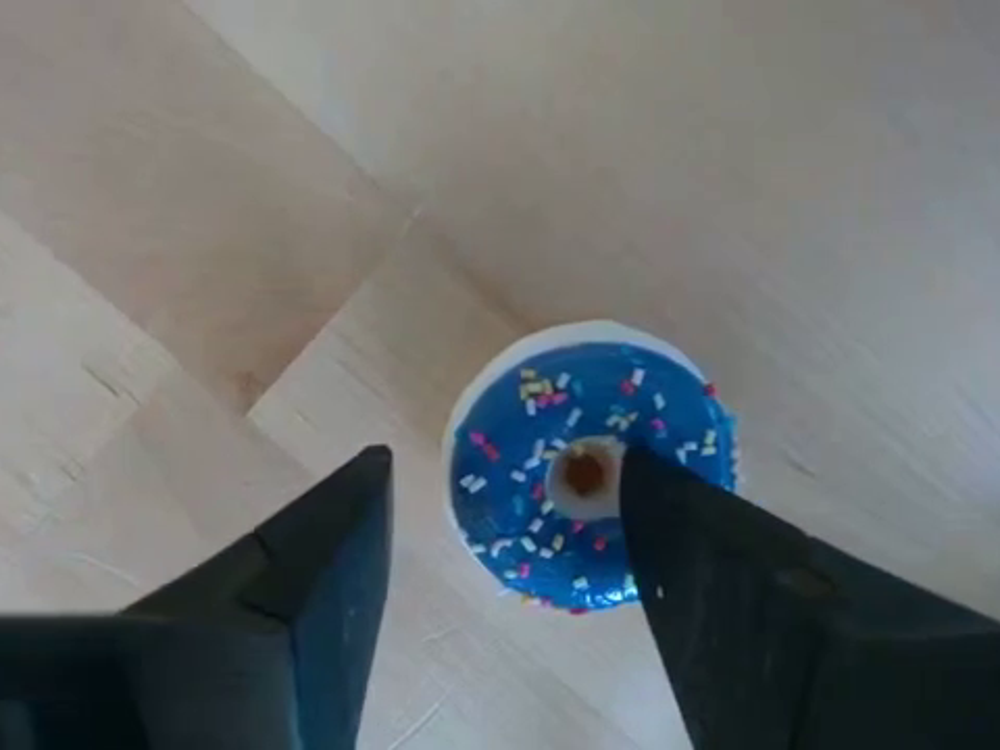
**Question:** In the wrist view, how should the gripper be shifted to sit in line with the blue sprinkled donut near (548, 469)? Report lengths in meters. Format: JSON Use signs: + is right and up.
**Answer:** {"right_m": 0.004, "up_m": 0.007}

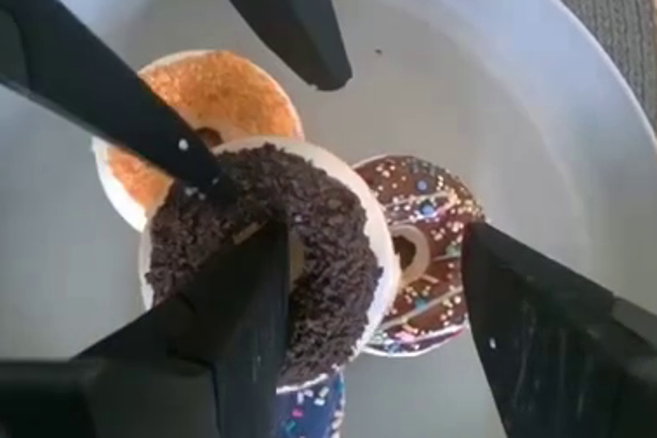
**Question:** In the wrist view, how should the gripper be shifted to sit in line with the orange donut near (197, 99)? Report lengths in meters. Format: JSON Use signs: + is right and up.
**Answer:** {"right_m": -0.037, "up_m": 0.026}

